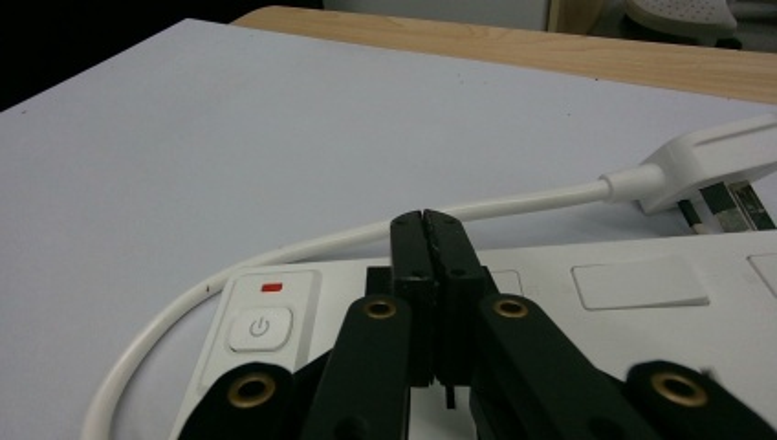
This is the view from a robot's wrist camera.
(1) A mislabeled point sits on the white power strip at [662, 297] although it was supposed to mark the small red indicator at [270, 288]. Is the mistake an offset to the right or left?
A: right B: left
Solution: A
(2) If the box drawn around the small red indicator at [270, 288] is expanded until it covers the plug at [724, 153] too, which vertical edge of the box stays where it was, the left or right one?
A: left B: right
Solution: A
(3) To swap the power button at [261, 330] and the white power strip at [662, 297], which way should someone at the camera slide the power button at [261, 330], left or right?
A: left B: right
Solution: B
